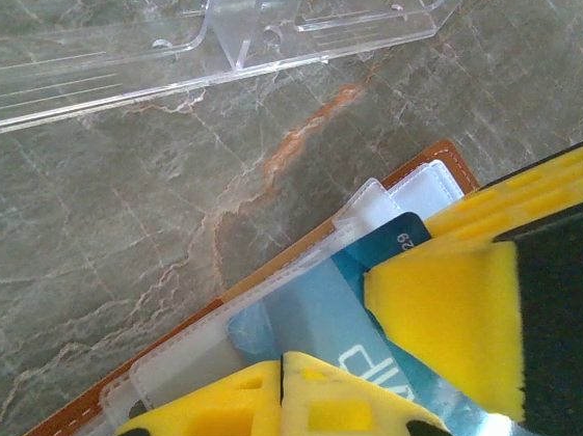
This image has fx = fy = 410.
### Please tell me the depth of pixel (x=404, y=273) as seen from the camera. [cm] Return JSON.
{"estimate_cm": 8.9}

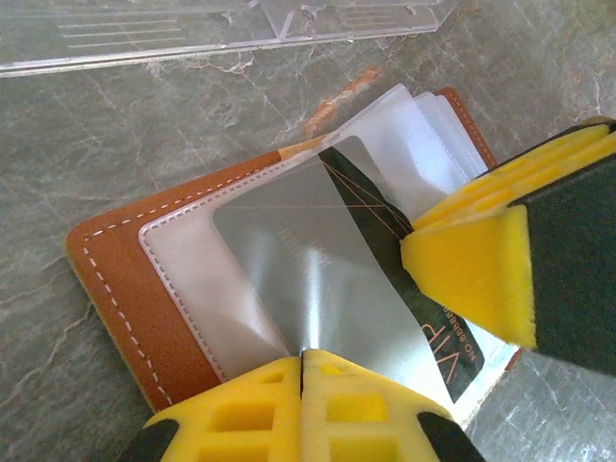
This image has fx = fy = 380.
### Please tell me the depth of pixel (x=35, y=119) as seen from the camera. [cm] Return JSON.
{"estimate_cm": 8.7}

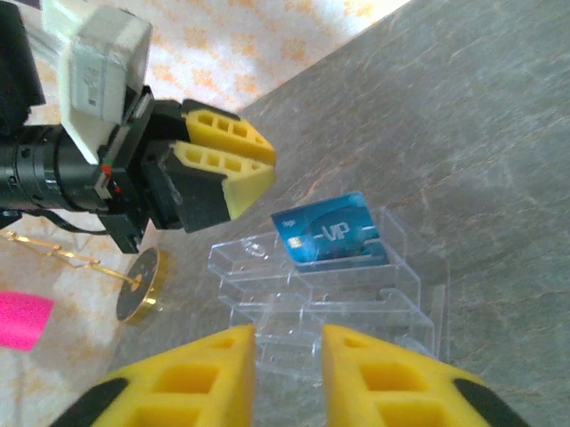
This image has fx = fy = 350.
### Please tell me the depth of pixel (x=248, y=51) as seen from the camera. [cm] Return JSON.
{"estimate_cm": 63.8}

